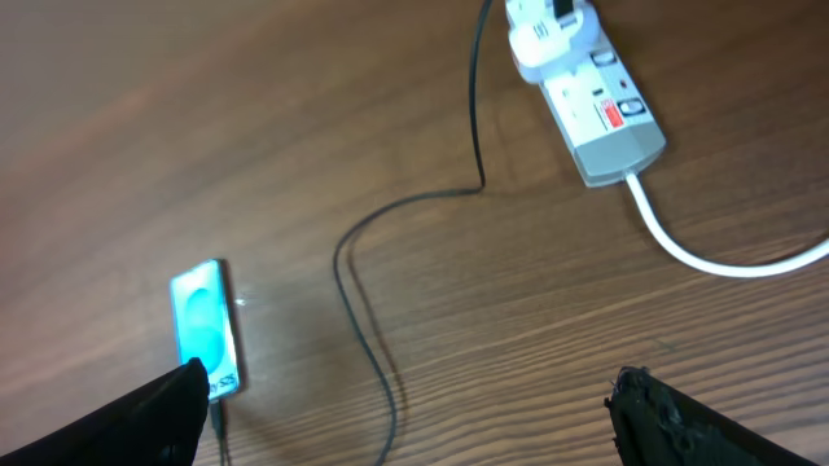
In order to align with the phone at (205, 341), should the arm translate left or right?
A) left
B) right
A)
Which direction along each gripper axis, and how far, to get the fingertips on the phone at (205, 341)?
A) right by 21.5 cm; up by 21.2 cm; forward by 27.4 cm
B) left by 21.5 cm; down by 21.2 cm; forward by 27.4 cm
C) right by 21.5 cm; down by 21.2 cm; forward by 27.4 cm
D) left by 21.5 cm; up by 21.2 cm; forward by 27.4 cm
B)
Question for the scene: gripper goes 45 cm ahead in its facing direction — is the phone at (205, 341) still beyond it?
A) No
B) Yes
A)
